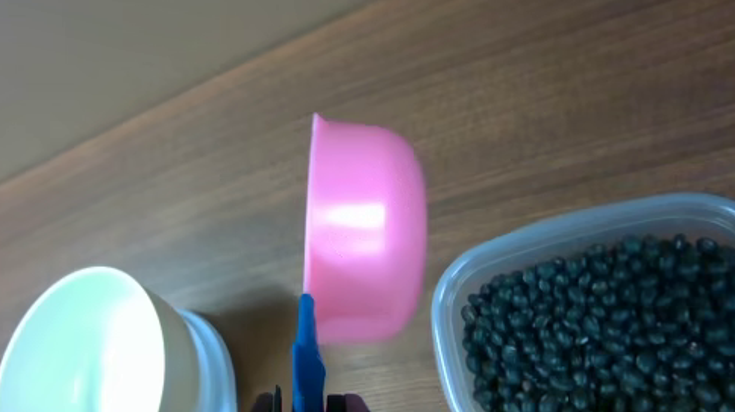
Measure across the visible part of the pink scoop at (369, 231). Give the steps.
Real size ~ 3.2 cm
Opposite edges: (307, 228), (427, 234)
Size in pixels = sqrt((427 - 307)**2 + (234 - 228)**2) = 120 px
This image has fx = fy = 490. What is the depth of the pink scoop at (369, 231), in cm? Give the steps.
Depth = focal length * real size / size in pixels = 490 * 3.2 / 120 = 13.1 cm
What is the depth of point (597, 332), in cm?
25.5
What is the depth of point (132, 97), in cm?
54.9
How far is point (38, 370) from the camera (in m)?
0.388
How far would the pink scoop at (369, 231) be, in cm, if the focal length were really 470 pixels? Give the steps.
Depth = focal length * real size / size in pixels = 470 * 3.2 / 120 = 12.5 cm
